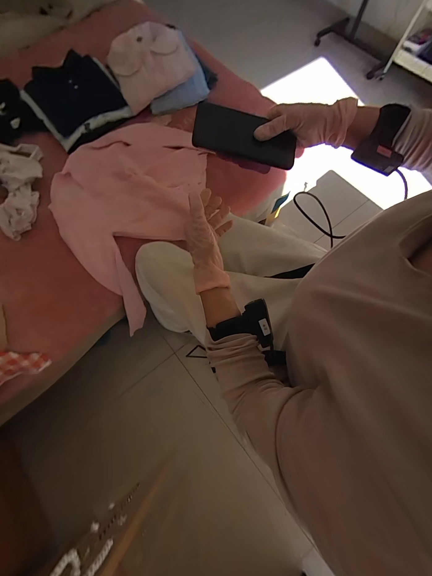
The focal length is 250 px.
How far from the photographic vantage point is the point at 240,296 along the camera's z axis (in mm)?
533

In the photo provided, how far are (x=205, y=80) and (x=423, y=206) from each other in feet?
2.909

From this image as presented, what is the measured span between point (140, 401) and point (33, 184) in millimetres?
777

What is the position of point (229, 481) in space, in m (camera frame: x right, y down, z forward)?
(0.042, 0.593, 0.759)

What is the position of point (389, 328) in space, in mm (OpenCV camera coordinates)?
(105, 25, 150)

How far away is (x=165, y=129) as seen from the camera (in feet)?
2.597

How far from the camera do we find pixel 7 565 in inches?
24.09

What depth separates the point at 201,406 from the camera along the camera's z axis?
919mm

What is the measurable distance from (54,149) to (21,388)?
708mm

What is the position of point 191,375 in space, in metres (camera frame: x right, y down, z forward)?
(-0.097, 0.347, 0.983)

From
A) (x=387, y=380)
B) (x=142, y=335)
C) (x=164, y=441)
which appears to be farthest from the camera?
(x=142, y=335)

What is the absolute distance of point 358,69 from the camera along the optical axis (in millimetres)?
1525

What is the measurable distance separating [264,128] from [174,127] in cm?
54.8

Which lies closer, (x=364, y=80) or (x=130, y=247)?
(x=130, y=247)

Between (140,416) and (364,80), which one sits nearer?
(140,416)

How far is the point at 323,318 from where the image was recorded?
0.199 metres

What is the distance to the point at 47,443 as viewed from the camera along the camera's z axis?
762 mm

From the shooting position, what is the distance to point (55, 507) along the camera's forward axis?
674mm

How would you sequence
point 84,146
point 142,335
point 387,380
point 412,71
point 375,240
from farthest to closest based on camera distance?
point 412,71 → point 142,335 → point 84,146 → point 375,240 → point 387,380

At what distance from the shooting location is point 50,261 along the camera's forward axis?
62.7cm

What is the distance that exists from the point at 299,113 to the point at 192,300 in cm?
38.3

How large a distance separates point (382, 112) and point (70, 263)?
0.706 m

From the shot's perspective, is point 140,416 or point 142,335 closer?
point 140,416
